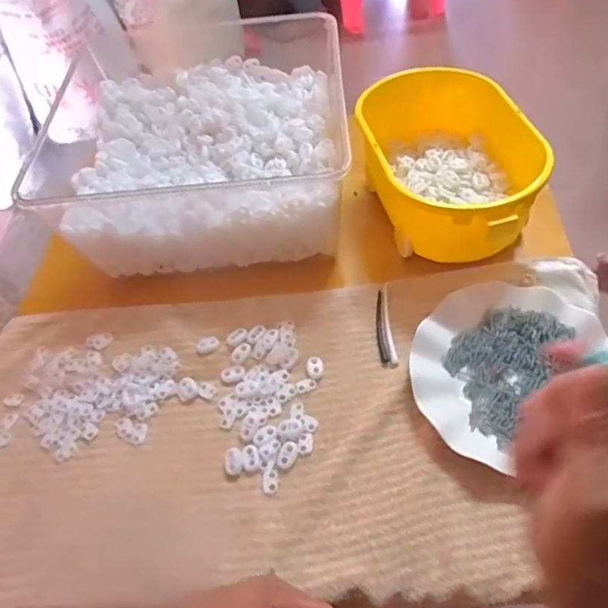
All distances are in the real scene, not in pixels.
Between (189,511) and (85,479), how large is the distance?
9.9cm

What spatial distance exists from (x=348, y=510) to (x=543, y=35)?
1.899 m

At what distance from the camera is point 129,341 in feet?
1.809

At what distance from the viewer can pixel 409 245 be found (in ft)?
1.813

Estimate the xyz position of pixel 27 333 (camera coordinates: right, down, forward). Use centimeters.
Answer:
(-27.9, 2.9, 57.6)

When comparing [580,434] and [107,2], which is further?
[107,2]

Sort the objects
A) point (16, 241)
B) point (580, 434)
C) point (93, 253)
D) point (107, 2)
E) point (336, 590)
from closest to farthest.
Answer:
point (580, 434) < point (336, 590) < point (93, 253) < point (16, 241) < point (107, 2)

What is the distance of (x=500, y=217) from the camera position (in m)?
0.466

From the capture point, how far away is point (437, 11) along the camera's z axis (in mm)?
1906

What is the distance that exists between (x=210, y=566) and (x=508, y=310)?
0.337 m

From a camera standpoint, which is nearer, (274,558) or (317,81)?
(274,558)

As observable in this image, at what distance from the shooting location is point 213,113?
606 millimetres

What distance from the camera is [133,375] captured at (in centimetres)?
51.9

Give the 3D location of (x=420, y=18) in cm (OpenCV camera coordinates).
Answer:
(44.0, -107.6, 193.3)

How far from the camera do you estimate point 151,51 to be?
1442mm

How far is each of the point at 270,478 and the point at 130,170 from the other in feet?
1.206

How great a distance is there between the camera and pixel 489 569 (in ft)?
1.262

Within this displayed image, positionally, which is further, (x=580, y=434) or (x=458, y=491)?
(x=458, y=491)

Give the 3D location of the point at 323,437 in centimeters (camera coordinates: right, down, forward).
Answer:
(1.9, 11.5, 46.3)

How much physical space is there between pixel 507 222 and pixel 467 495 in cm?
23.8

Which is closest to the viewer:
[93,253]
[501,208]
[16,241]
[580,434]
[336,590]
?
[580,434]

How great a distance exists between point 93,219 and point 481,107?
43.0cm

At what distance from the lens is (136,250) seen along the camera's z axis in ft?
1.796
